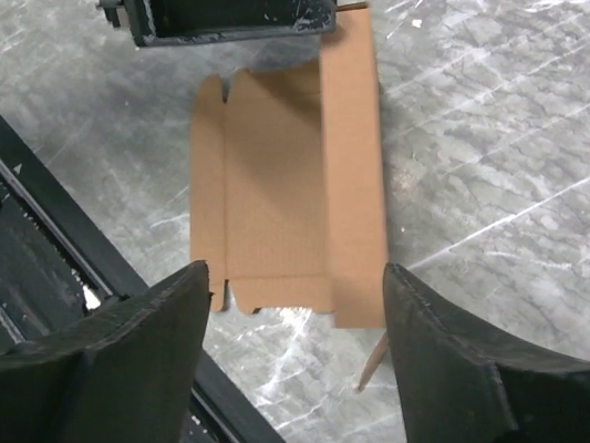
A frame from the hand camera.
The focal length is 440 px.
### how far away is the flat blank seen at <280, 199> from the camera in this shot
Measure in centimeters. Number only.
28.9

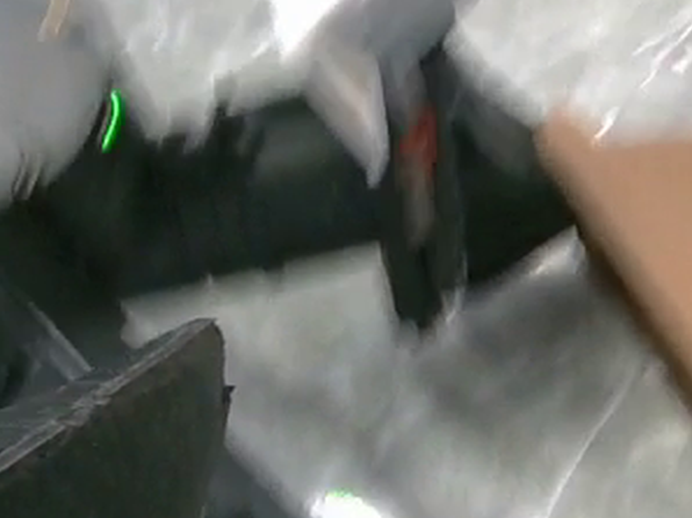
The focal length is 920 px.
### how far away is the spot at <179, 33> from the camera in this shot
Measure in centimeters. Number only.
51.5

